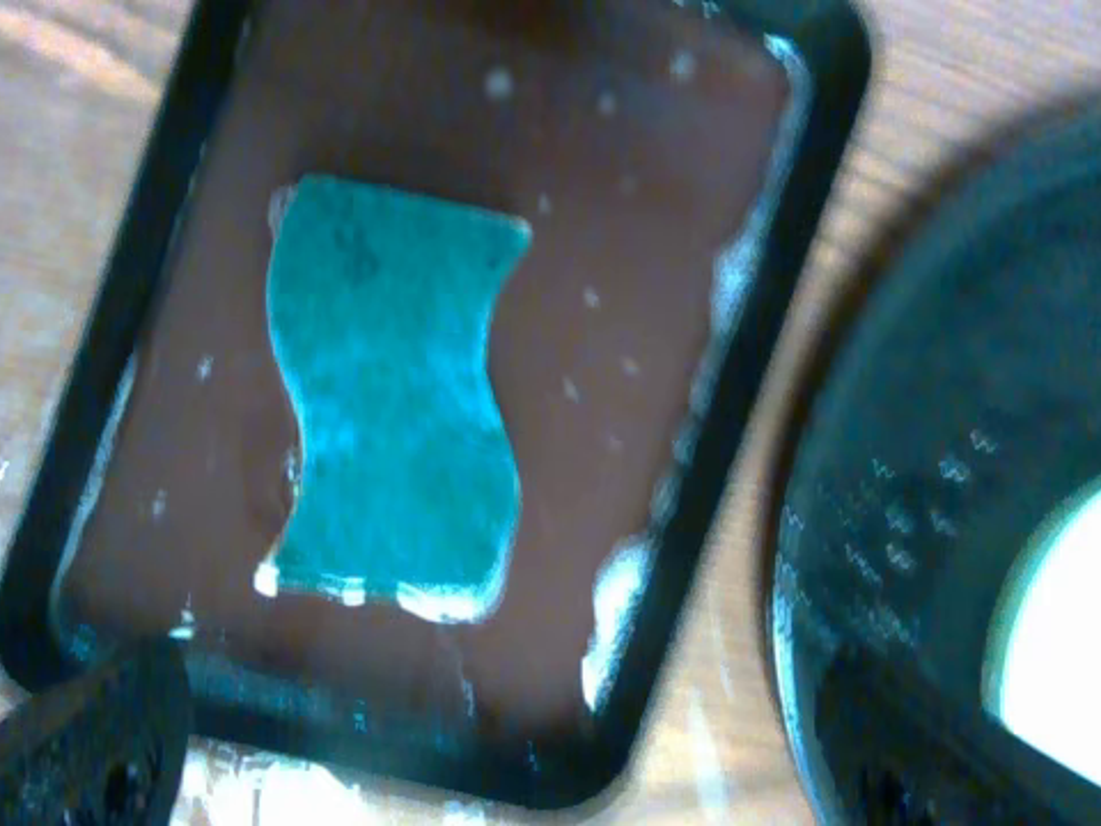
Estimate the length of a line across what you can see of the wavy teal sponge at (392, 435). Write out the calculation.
Real size ≈ 12.0 cm
Endpoints: (386, 600), (402, 194)
Apparent size = √((402 - 386)² + (600 - 194)²) = 406 px
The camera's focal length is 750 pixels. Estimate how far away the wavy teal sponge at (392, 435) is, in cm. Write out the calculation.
Distance = focal length × real size / apparent size = 750 × 12.0 / 406 = 22.2 cm
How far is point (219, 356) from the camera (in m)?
0.224
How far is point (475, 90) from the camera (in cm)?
23.3
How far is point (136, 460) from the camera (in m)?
0.222
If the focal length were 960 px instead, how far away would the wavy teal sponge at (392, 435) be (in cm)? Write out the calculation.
Distance = focal length × real size / apparent size = 960 × 12.0 / 406 = 28.4 cm
